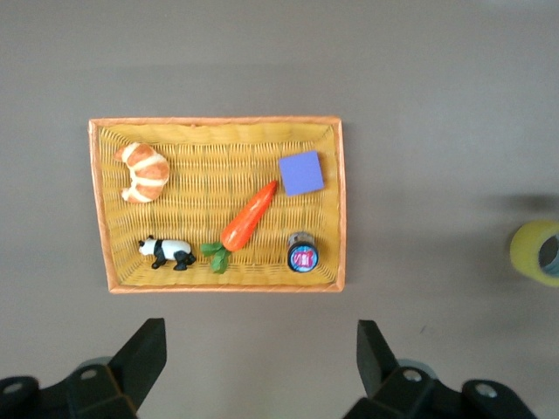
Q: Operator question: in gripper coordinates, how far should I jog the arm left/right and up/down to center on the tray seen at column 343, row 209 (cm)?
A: 10.7 centimeters right / 3.5 centimeters up.
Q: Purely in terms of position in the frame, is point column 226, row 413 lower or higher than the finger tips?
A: Lower.
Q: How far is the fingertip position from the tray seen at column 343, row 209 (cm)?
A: Approximately 39.2 centimeters.
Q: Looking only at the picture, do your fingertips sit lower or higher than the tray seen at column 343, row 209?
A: Lower.
